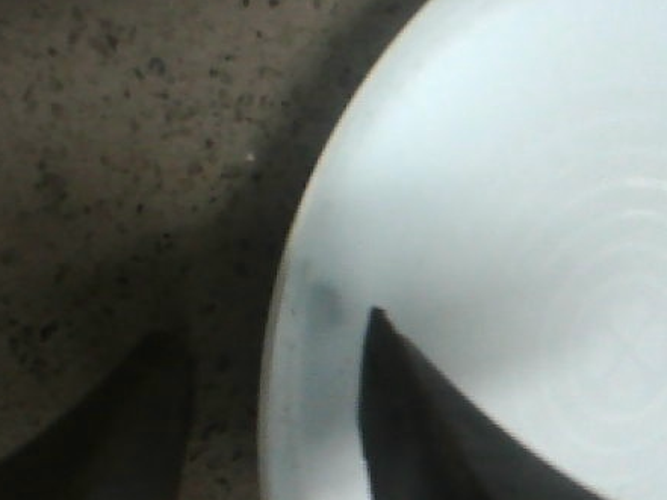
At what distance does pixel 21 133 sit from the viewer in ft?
0.37

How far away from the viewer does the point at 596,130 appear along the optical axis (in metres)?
0.16

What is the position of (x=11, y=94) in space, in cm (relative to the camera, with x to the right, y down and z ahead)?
(-5.0, -2.4, 11.1)

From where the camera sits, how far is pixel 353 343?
13.7 centimetres

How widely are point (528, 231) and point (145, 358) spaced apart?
0.269ft

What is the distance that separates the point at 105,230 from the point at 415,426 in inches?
2.28

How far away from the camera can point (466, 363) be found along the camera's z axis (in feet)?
0.49

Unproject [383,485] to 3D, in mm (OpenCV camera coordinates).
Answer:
(7, 35, 113)

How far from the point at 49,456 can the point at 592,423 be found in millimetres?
121

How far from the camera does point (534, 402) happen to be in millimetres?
158

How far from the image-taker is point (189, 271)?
126mm

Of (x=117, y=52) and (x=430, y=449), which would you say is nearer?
(x=430, y=449)

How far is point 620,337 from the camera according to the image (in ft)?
0.54

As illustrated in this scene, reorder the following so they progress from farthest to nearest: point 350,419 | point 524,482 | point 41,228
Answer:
point 350,419 > point 41,228 > point 524,482

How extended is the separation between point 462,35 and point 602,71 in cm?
3.8

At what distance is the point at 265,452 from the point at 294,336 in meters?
0.02

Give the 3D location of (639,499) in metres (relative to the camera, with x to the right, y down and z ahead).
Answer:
(0.067, 0.055, 0.172)

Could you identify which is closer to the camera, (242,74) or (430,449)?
(430,449)

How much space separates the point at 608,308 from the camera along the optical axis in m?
0.16

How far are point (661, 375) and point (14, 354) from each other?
13.5cm

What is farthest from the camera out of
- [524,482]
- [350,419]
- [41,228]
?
[350,419]

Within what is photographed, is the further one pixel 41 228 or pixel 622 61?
pixel 622 61

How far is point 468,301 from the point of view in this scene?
14.8 cm
